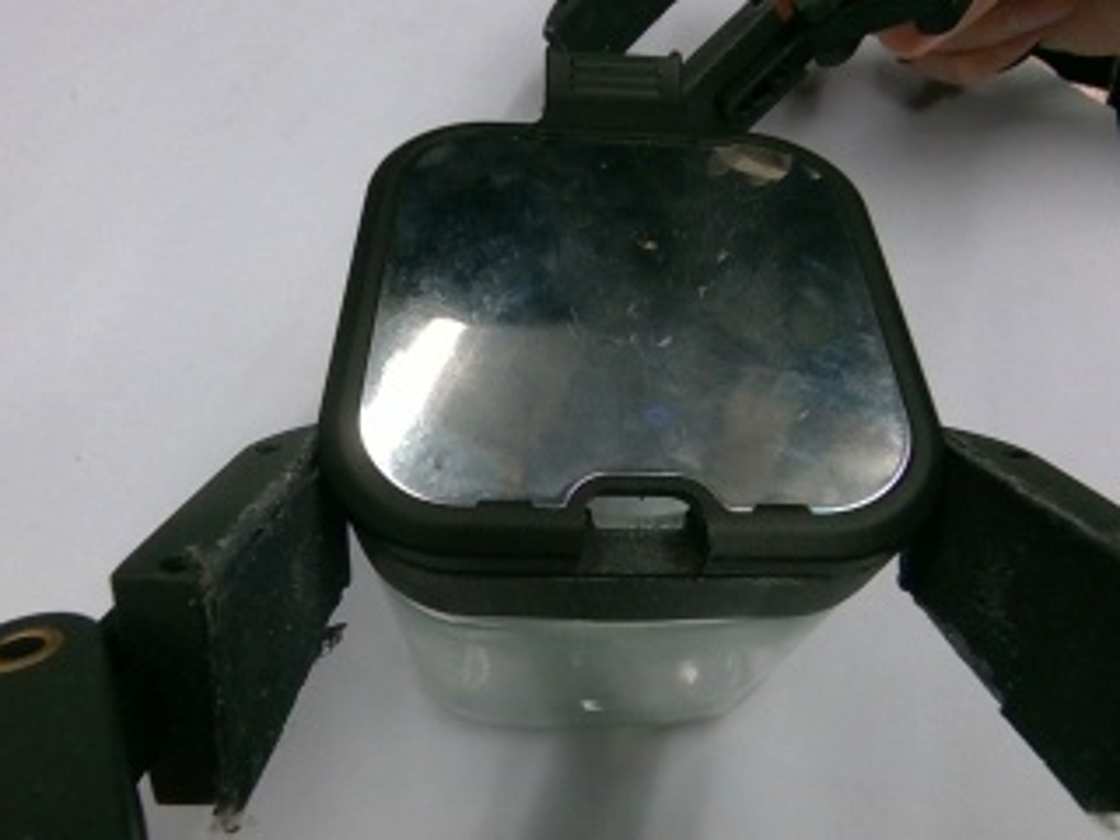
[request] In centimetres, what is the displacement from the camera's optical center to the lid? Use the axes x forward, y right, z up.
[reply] (8.1, 0.7, 0.9)
